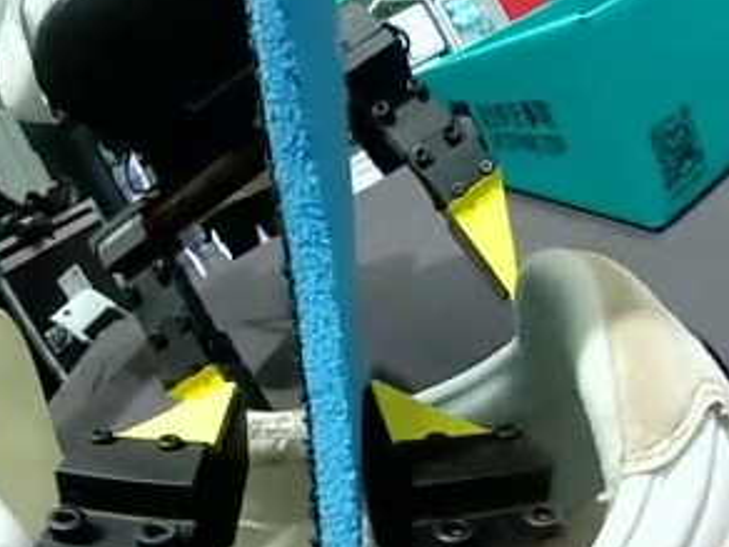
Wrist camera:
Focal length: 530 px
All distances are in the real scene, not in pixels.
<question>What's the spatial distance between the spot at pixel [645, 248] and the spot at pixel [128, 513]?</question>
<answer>0.310 m</answer>
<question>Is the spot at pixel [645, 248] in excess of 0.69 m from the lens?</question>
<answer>no</answer>
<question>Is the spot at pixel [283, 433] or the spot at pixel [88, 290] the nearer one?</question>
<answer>the spot at pixel [283, 433]</answer>
